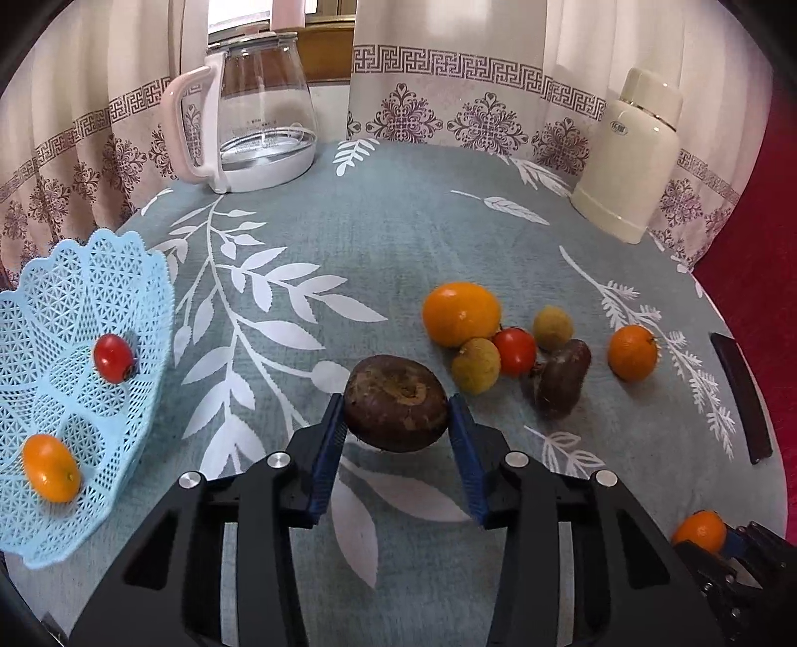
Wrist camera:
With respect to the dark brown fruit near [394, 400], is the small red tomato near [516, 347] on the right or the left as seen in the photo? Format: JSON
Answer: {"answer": "right"}
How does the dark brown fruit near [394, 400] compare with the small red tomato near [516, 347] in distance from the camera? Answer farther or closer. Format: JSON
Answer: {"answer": "closer"}
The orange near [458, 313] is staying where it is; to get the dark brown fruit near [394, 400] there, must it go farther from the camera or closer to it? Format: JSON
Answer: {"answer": "farther"}
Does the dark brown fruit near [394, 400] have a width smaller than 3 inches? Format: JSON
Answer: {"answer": true}
